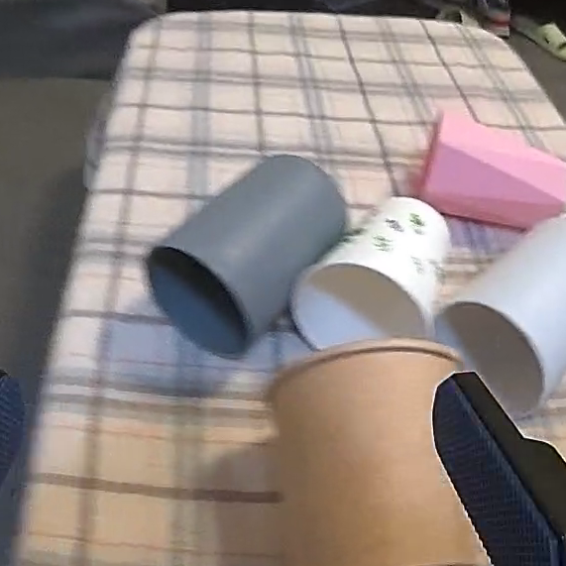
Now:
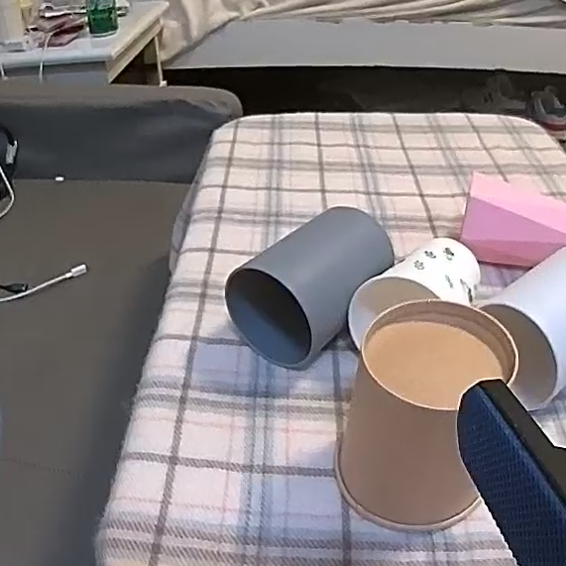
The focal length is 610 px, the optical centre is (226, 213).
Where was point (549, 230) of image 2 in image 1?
[528, 187]
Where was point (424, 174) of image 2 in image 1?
[376, 95]
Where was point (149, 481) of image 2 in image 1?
[64, 511]
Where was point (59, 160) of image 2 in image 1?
out of view
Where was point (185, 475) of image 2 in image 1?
[105, 503]
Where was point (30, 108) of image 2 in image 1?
out of view
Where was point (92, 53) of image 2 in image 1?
out of view
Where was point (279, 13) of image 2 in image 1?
out of view
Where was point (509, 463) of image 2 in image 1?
on the gripper
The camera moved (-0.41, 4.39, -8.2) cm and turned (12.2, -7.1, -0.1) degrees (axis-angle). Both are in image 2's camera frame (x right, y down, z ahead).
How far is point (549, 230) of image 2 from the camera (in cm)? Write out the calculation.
Match in image 1: (528, 187)
Lens distortion: too large to triangulate
Estimated depth ~ 40.6 cm
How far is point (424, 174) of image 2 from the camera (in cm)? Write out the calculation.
Match in image 1: (376, 95)
Lens distortion: too large to triangulate
Estimated depth ~ 58.3 cm
